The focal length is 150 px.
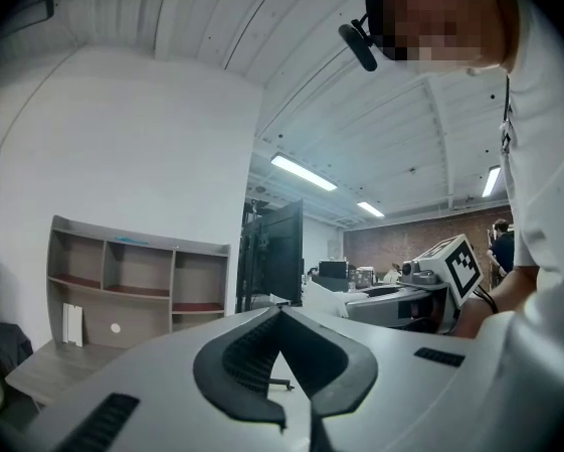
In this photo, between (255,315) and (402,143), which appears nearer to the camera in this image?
(255,315)

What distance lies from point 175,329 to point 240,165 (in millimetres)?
1063

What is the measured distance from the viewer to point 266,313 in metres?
0.098

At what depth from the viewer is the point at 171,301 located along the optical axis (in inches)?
20.63

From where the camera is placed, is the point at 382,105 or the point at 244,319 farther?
the point at 382,105

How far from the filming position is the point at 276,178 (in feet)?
9.633

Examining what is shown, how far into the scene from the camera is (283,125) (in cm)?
174.9

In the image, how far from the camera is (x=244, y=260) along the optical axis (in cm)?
147.9

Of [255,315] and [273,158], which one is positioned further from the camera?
[273,158]

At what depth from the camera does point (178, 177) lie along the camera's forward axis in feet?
2.401

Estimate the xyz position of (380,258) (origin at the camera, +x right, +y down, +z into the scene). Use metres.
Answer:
(3.064, 0.984, 4.187)

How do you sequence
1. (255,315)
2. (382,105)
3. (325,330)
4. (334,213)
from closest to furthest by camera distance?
(325,330) < (255,315) < (382,105) < (334,213)

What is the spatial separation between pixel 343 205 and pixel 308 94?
311.5 cm

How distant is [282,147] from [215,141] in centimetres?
147.8

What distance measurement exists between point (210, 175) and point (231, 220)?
30.8 centimetres

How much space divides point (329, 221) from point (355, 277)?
8.198ft

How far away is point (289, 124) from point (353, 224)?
4262 millimetres

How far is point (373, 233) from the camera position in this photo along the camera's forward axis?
14.803 ft

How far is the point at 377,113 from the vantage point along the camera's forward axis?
1.364 meters

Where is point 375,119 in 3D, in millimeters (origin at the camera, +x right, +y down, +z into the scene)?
(1125, -1285, 1447)

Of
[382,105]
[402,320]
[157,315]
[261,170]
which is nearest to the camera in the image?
[402,320]

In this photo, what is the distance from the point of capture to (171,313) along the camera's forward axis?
0.511 meters

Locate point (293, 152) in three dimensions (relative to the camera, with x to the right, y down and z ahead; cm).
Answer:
(17.8, -116.1, 225.7)
